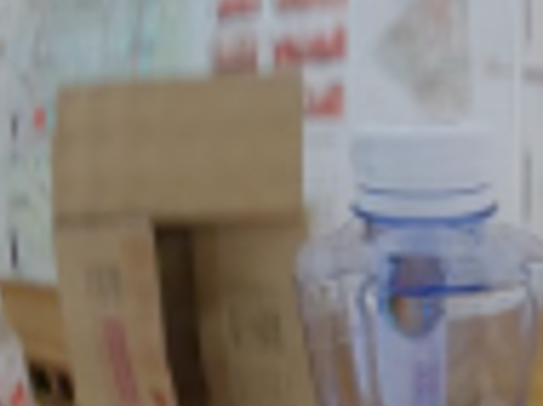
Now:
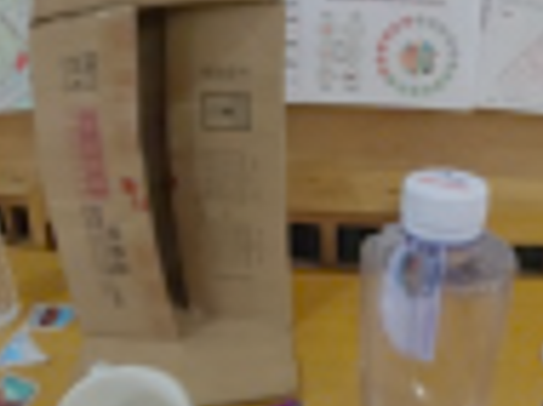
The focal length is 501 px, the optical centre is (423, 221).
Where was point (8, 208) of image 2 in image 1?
[53, 374]
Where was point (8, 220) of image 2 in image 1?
[53, 384]
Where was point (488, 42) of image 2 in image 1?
[532, 233]
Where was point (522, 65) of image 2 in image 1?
out of view
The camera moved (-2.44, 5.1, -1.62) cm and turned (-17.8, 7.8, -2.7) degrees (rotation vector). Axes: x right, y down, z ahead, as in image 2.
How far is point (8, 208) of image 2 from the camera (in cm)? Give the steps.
In image 1: (53, 374)
Lens distortion: too large to triangulate
Depth ≈ 57.3 cm
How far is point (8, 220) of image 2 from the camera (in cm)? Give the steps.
In image 1: (53, 384)
Lens distortion: too large to triangulate
Depth ≈ 57.8 cm
